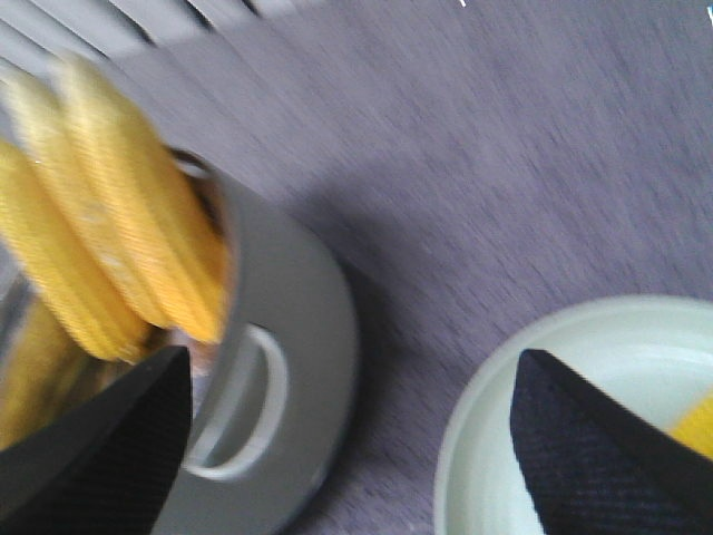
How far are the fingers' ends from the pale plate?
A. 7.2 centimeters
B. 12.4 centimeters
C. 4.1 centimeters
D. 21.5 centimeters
D. 21.5 centimeters
